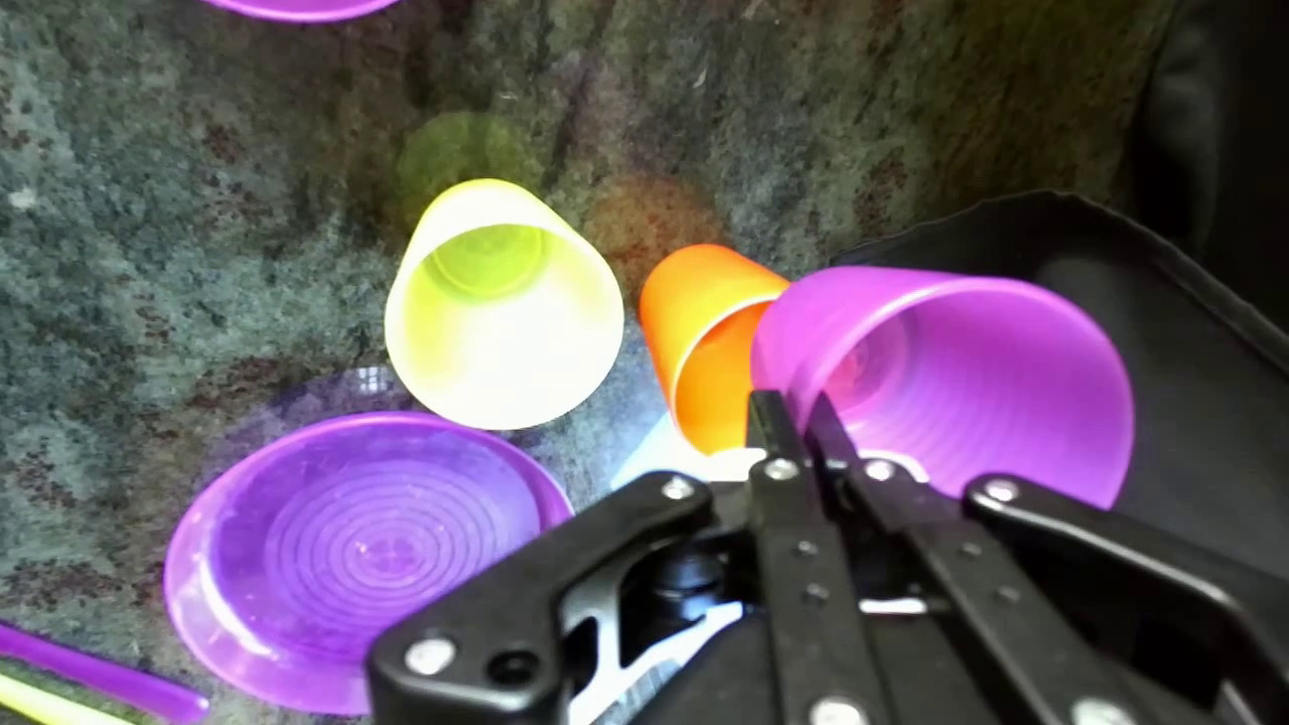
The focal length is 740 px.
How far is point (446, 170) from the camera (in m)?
0.293
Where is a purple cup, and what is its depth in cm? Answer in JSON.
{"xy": [969, 374], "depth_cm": 20.0}
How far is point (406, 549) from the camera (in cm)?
36.9
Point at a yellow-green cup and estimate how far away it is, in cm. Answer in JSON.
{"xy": [504, 305], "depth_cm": 32.2}
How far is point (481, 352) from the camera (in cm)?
28.8
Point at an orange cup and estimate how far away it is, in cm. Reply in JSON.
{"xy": [709, 293], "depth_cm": 27.8}
